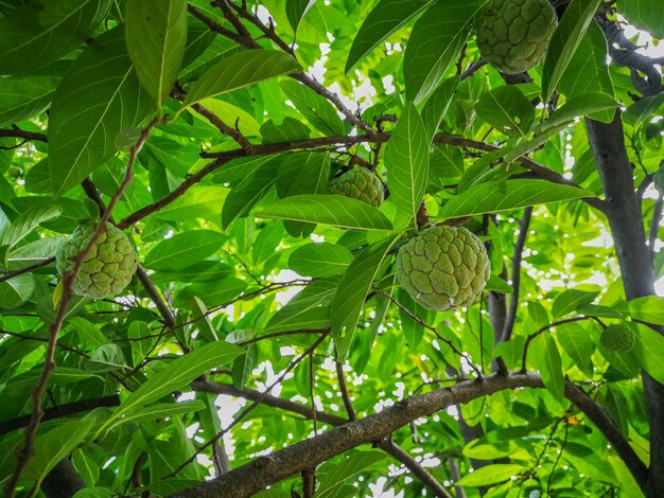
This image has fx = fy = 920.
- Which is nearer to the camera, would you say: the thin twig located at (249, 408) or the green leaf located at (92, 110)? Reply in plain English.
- Closer: the green leaf
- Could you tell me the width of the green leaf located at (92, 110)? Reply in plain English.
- Just about 5.7 cm.
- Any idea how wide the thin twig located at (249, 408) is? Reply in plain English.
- Best guess: 0.3 cm.
